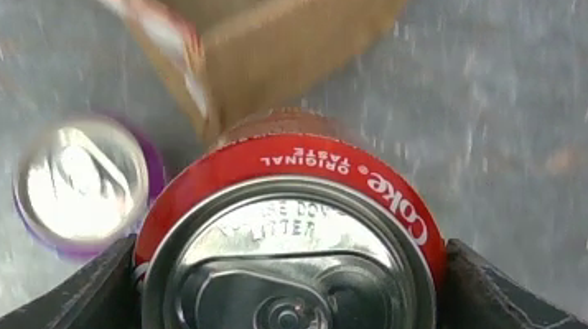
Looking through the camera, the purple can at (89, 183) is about 0.266 metres away.
